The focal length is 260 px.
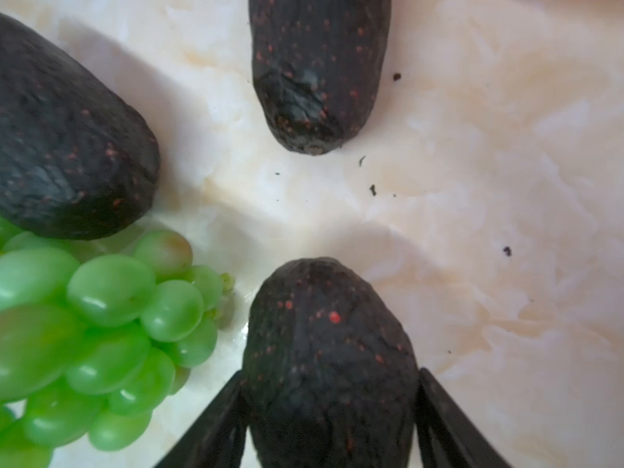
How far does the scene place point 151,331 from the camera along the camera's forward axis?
0.267 ft

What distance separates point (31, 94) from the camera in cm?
8.3

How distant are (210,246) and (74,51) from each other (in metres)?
0.110

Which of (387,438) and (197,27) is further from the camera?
(197,27)

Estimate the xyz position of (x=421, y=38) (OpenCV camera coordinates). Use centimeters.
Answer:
(4.7, -7.9, 11.0)

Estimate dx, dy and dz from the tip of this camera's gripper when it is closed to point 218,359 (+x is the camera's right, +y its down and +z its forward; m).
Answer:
(-0.048, 0.004, 0.029)

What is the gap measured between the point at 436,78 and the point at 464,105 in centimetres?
1.6

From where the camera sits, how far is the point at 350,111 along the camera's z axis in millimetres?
80

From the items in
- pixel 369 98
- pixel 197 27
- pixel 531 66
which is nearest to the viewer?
pixel 369 98

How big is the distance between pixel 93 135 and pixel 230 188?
4.8 cm

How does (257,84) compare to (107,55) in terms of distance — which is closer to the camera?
(257,84)

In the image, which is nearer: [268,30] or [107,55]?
[268,30]

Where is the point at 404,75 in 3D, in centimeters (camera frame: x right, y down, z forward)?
(4.0, -6.4, 11.1)

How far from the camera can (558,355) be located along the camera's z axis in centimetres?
10.3

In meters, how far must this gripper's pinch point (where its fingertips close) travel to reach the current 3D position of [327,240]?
0.052

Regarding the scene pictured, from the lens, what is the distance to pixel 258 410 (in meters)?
0.070

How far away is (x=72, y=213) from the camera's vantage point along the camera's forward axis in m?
0.087

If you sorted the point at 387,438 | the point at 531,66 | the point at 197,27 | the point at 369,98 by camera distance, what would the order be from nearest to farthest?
the point at 387,438 < the point at 369,98 < the point at 531,66 < the point at 197,27

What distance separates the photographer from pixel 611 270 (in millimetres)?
100

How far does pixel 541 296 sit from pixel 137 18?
216 mm

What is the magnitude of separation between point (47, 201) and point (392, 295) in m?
0.122

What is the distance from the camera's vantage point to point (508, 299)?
106 millimetres

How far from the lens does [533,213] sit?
0.342 ft

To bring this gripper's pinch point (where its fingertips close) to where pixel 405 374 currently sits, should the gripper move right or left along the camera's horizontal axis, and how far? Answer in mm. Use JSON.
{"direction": "right", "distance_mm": 20}

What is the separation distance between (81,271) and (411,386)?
92mm

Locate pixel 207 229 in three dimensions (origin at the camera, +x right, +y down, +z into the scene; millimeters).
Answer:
(-47, -2, 124)

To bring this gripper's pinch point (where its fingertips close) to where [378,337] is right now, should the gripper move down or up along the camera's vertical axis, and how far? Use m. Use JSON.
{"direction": "up", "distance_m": 0.025}
